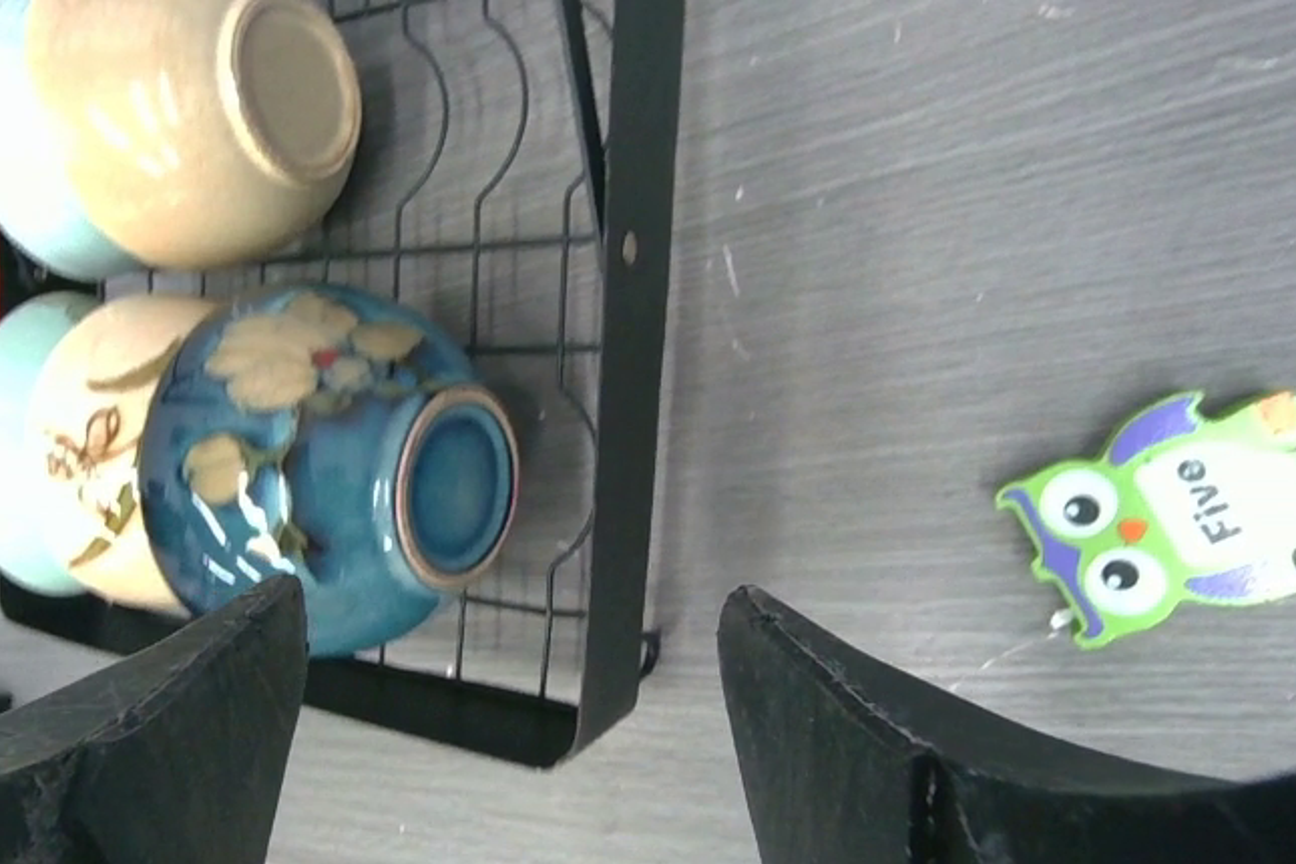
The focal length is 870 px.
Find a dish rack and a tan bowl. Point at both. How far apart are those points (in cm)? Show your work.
Dish rack: pixel (499, 220), depth ~ 32.7 cm
Tan bowl: pixel (203, 91), depth ~ 26.4 cm
Gap across the image ~ 9.1 cm
Depth gap = 32.7 - 26.4 = 6.3 cm
Straight-line distance = sqrt(gap across the image**2 + depth gap**2) = sqrt(9.1**2 + 6.3**2) = 11.1 cm
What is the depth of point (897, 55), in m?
0.257
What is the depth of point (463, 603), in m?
0.348
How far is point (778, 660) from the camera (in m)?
0.115
